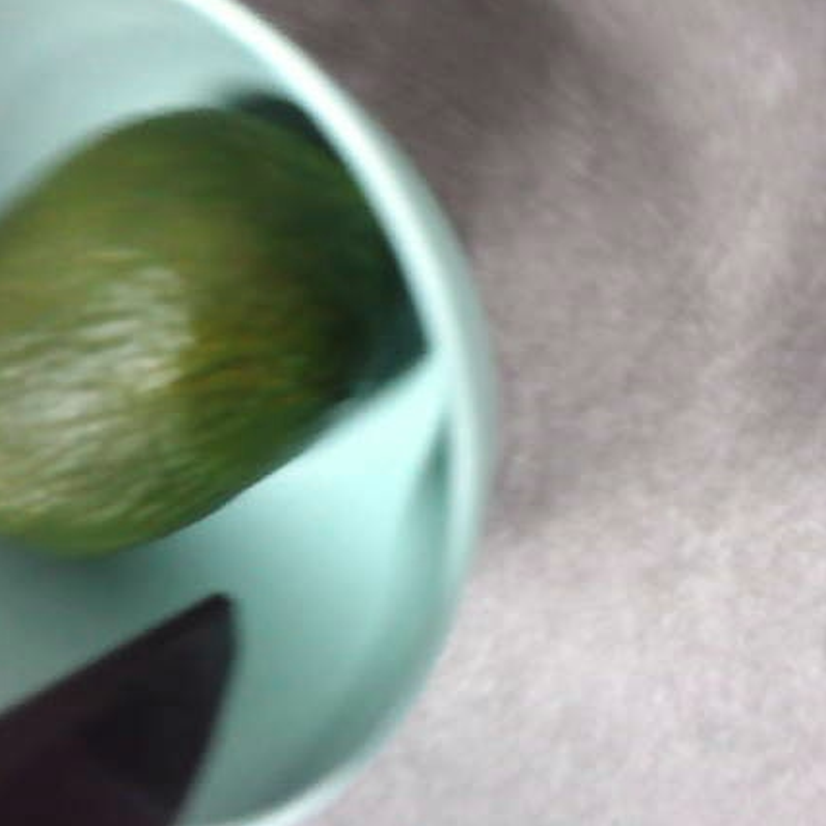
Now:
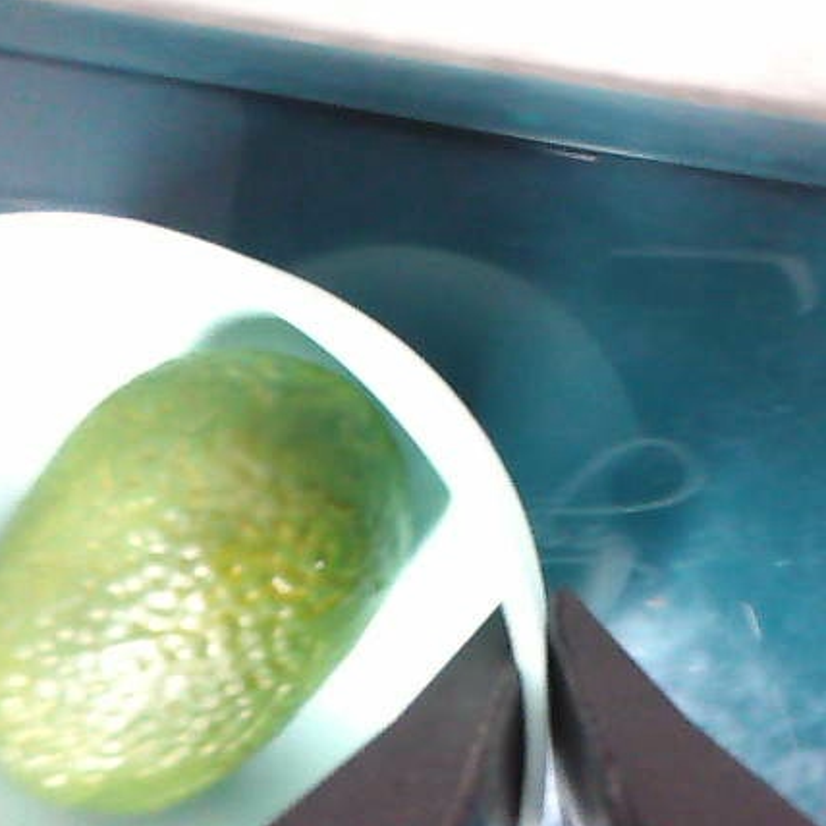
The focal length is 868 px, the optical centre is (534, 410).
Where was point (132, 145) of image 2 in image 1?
out of view
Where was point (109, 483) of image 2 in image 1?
moved
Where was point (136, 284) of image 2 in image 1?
out of view
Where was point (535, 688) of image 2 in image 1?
moved
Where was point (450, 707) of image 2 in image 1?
on the gripper
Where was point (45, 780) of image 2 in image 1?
moved
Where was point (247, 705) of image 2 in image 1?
moved
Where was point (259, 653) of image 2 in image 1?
moved
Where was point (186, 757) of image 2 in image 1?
moved
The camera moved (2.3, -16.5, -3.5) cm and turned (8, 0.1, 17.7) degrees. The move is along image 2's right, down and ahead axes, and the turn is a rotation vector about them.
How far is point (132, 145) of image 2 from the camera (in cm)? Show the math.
Match in image 1: out of view, so can't triangulate
Estimated depth ≈ 15.9 cm
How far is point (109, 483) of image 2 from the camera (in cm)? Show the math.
Match in image 1: it moved, so can't triangulate
Estimated depth ≈ 11.7 cm
